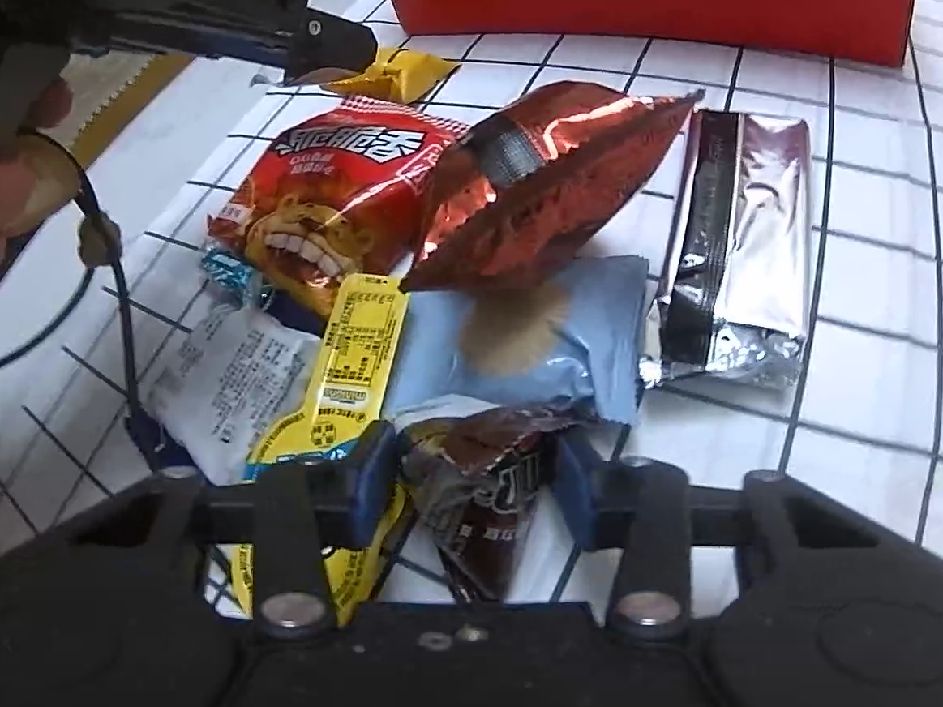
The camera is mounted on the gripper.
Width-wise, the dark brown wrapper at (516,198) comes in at 0.044 m.
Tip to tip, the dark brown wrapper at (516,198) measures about 0.072 m.
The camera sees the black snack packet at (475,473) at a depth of 0.120 m.
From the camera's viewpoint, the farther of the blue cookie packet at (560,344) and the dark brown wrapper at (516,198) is the blue cookie packet.
